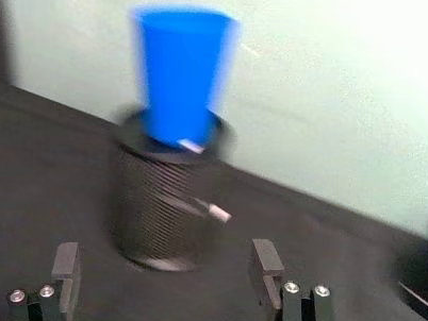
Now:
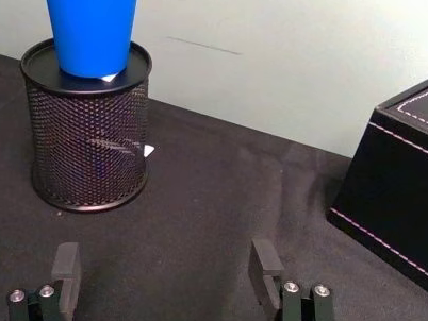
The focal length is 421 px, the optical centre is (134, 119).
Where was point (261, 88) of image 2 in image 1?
[329, 156]
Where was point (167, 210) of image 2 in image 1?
[235, 273]
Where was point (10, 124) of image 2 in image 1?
[90, 178]
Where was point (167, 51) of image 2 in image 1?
[235, 114]
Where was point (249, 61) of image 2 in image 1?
[318, 128]
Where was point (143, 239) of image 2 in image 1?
[211, 299]
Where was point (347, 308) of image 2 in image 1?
out of view
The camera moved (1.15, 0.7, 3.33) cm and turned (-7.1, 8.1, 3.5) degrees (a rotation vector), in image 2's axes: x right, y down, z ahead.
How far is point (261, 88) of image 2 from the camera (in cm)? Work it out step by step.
Match in image 1: (329, 156)
Lens distortion: small
With the camera's turn undone = (329, 156) rotated by (7.1, -8.1, -3.5) degrees = (261, 94)
Disparity in y = 94 − 88 = 6 px, too small to triangulate
Estimated depth ≈ 64.5 cm
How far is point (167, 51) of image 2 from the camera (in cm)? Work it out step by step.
Match in image 1: (235, 114)
Lens distortion: small
With the camera's turn undone = (235, 114) rotated by (7.1, -8.1, -3.5) degrees = (172, 58)
Disparity in y = 58 − 51 = 7 px, too small to triangulate
Estimated depth ≈ 69.3 cm
